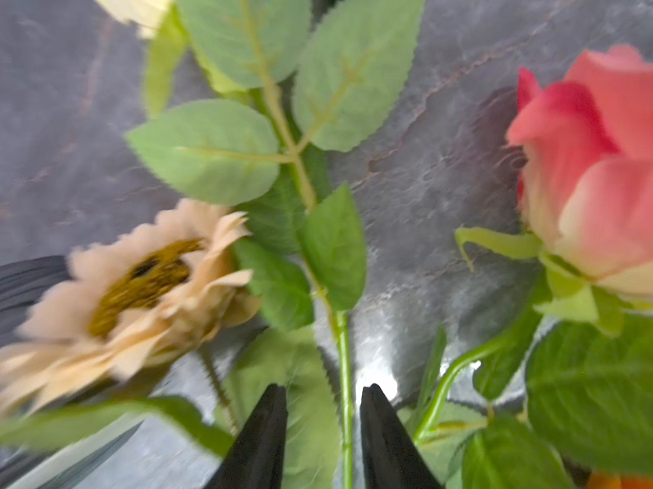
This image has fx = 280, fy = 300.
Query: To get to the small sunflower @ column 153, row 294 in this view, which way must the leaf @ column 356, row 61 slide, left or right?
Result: left
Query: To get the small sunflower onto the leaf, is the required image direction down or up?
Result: up
